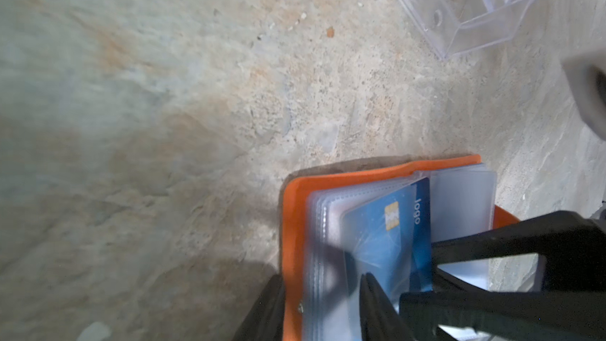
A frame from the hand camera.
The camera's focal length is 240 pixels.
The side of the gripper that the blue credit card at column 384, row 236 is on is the right.
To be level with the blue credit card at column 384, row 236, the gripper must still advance 24 mm.
